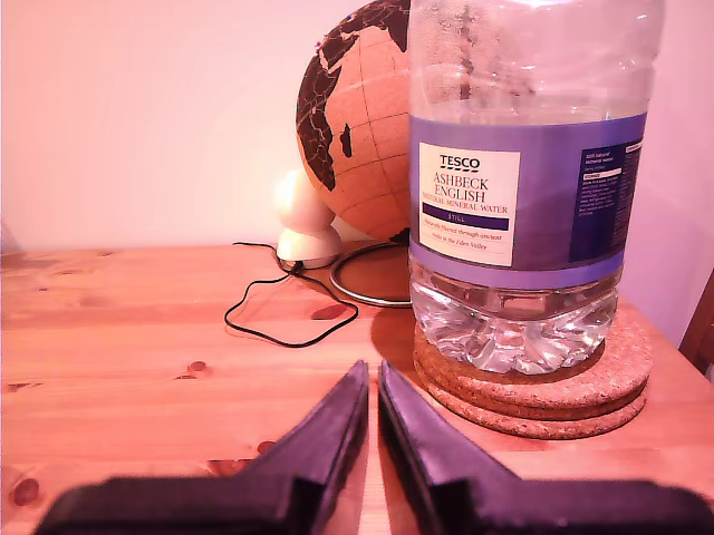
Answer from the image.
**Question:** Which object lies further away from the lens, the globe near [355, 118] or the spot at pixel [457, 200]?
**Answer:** The globe near [355, 118] is deeper.

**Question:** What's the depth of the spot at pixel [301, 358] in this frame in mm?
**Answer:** Depth: 460 millimetres.

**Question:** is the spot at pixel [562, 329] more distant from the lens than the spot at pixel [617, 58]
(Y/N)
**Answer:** Y

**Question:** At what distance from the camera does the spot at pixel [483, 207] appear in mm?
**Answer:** About 312 millimetres.

